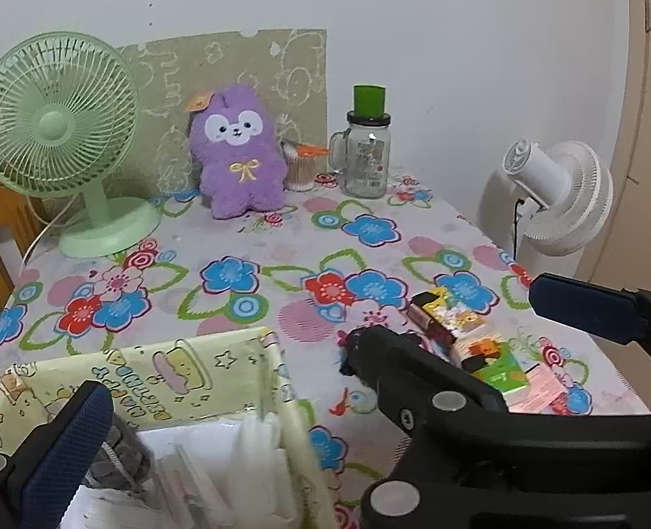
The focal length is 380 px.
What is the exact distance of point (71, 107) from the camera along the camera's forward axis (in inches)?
12.88

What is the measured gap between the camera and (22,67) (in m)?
0.276

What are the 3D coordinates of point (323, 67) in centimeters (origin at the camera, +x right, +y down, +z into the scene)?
(0.6, -35.8, 62.5)

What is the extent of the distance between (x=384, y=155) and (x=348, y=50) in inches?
8.68

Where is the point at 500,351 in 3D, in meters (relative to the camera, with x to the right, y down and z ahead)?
(0.164, 0.077, 0.316)

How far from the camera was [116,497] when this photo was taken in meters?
0.200

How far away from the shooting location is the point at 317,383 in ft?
1.059

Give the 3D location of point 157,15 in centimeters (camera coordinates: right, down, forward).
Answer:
(-25.4, -41.2, 47.2)

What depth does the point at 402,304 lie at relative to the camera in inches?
16.39

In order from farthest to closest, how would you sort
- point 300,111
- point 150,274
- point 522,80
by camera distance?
point 522,80 → point 300,111 → point 150,274

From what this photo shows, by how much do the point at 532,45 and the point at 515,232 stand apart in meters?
0.480

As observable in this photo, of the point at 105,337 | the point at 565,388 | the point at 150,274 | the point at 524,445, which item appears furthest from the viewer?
the point at 150,274

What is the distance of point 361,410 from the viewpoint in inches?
11.81

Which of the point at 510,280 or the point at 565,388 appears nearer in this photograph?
the point at 565,388

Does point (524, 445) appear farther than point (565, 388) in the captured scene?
No

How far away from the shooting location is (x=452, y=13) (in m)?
0.631

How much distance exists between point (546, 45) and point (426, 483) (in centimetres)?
107.7

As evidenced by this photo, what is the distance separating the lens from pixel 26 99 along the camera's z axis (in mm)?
293

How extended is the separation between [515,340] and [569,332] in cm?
8.8

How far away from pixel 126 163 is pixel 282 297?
16.25 inches

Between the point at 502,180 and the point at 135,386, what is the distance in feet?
3.194

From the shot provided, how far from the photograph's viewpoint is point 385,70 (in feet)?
2.185

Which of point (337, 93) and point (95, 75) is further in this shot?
point (337, 93)
